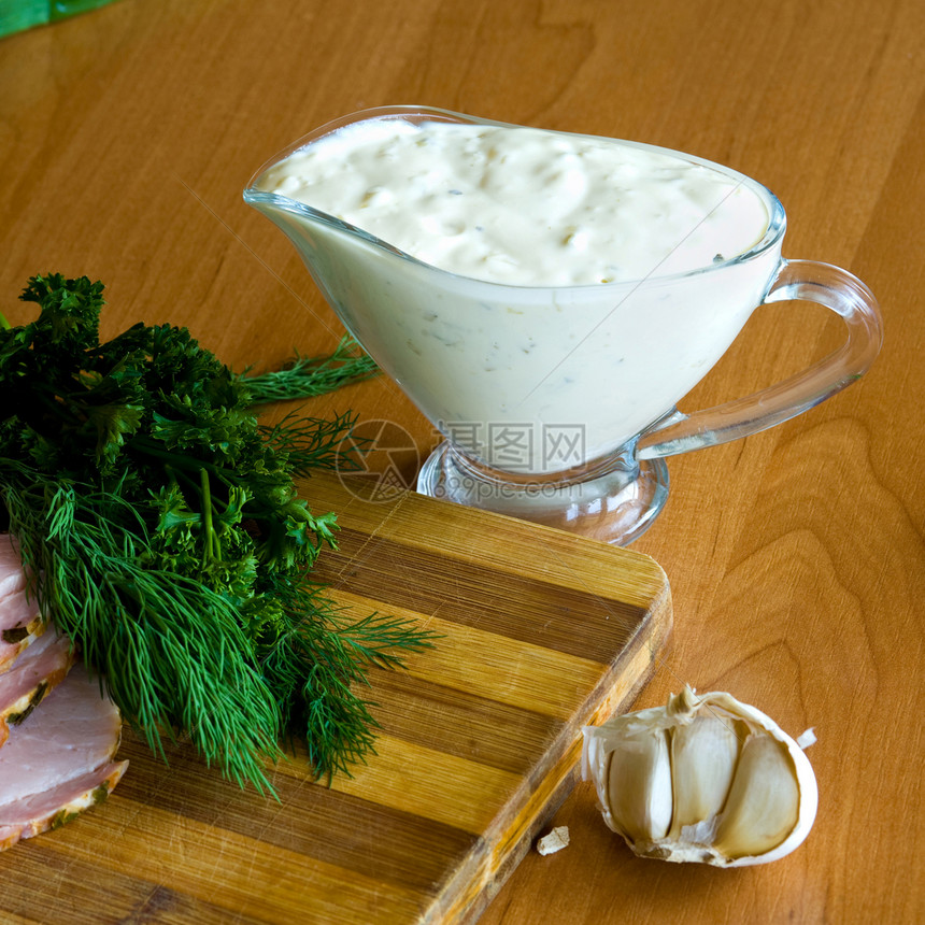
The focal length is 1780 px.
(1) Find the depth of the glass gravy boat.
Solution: 449 mm
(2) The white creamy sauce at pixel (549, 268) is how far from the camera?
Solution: 441 mm
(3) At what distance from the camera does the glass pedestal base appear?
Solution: 507 mm
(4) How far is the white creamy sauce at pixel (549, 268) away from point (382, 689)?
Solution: 113 mm
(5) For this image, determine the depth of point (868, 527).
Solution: 489 mm
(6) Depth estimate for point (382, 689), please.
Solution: 444 mm
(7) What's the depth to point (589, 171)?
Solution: 471 mm
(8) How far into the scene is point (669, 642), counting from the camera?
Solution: 465 mm
